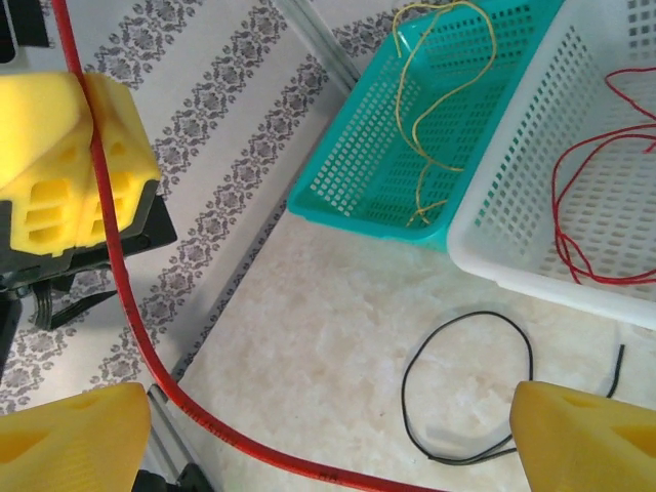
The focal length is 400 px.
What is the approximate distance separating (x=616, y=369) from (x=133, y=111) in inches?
15.05

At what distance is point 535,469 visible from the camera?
0.278 ft

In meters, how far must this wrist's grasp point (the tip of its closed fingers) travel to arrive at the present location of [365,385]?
0.392

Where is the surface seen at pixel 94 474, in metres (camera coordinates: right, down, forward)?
(-0.043, 0.041, 0.073)

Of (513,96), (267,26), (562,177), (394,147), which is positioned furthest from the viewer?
(267,26)

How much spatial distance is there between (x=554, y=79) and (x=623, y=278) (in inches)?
8.30

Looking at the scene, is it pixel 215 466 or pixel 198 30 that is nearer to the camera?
pixel 215 466

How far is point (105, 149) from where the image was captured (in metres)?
0.112

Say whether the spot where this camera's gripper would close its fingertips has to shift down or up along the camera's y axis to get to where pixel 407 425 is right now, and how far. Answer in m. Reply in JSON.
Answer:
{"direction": "down", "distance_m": 0.144}

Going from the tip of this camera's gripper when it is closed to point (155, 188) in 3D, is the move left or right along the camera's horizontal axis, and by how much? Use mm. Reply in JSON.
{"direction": "left", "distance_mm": 60}

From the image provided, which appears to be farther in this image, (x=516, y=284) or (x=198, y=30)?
(x=198, y=30)

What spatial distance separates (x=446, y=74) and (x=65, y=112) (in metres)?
0.626

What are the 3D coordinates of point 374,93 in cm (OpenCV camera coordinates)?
(7.0, -23.8, 61.1)

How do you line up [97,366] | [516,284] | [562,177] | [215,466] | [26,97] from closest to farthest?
1. [26,97]
2. [516,284]
3. [562,177]
4. [215,466]
5. [97,366]

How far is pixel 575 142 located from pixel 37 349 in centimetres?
78.5

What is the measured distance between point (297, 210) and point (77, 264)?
38.8cm

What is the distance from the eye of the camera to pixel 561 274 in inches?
15.04

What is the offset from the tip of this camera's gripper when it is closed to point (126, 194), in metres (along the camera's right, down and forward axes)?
(-0.067, -0.054, 0.040)

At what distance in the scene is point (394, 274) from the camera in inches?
20.45

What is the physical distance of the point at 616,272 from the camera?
354mm

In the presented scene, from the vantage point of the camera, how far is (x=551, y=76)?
1.334ft

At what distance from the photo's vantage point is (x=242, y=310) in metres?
0.685

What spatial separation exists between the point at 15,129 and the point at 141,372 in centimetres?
72.1

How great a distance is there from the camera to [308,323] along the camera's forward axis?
573mm

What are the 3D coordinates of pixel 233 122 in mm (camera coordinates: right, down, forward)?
(-174, -234, 737)

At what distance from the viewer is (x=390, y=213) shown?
57.0 centimetres

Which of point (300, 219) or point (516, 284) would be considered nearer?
point (516, 284)
